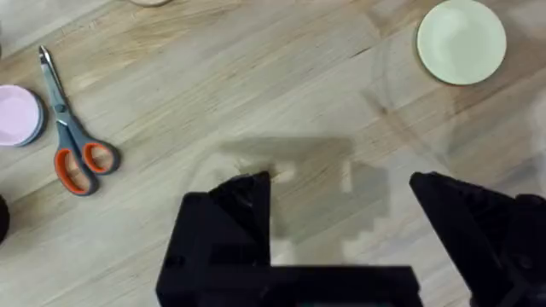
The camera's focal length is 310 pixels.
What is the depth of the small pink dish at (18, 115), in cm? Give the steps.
Physical span ~ 7.6 cm
Edges: (23, 87), (23, 145)
Span in the image = 145 - 87 = 58 px
Depth = focal length * physical span / span in the image = 310 * 7.6 / 58 = 40.6 cm
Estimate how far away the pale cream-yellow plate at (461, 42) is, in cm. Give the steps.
Physical span ~ 11.5 cm
Edges: (415, 42), (506, 42)
Span in the image = 506 - 415 = 91 px
Depth = focal length * physical span / span in the image = 310 * 11.5 / 91 = 39.2 cm
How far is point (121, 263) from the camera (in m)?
0.406
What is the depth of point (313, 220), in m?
0.405
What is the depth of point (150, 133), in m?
0.416
